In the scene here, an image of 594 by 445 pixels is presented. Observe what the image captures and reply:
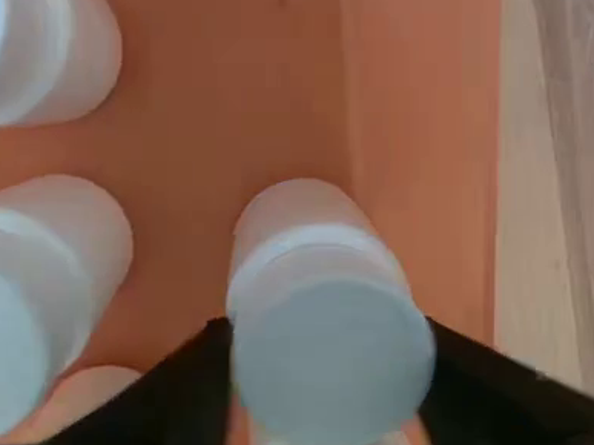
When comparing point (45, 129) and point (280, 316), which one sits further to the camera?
point (45, 129)

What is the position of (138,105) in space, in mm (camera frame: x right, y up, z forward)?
(-42, 31, 131)

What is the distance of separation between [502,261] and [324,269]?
0.321ft

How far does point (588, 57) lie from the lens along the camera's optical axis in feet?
0.48

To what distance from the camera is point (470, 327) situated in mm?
163

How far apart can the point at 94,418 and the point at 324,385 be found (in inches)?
1.42

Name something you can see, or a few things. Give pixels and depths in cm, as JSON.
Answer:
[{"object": "white pill bottle", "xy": [327, 333], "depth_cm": 7.9}]

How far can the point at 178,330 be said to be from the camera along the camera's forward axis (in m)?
0.15

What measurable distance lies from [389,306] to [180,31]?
0.09 m

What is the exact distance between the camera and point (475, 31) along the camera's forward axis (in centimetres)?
14.0

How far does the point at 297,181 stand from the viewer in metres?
0.14

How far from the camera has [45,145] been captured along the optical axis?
130mm

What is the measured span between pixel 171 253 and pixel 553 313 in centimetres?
12.6

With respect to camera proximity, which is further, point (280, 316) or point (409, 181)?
point (409, 181)

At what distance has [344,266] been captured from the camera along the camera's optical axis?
83mm

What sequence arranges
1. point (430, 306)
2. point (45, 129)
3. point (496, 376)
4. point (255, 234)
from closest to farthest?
point (496, 376) < point (255, 234) < point (45, 129) < point (430, 306)

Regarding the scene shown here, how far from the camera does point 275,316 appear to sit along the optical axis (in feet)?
0.26

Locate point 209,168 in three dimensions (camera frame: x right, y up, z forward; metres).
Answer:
(-0.024, 0.015, 0.138)
